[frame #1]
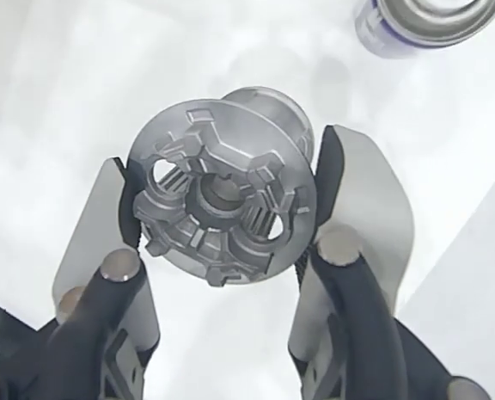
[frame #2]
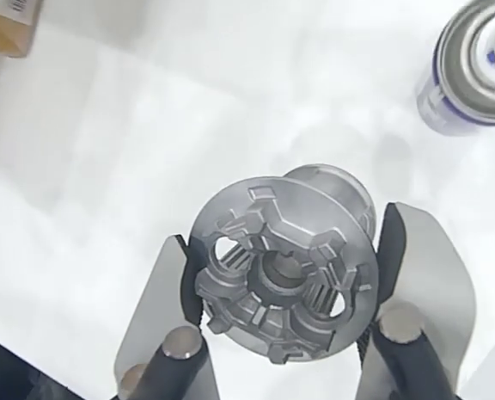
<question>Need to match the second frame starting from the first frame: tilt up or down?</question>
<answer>up</answer>
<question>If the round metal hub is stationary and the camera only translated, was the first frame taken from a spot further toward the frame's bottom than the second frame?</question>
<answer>yes</answer>
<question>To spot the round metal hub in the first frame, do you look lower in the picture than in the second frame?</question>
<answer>no</answer>
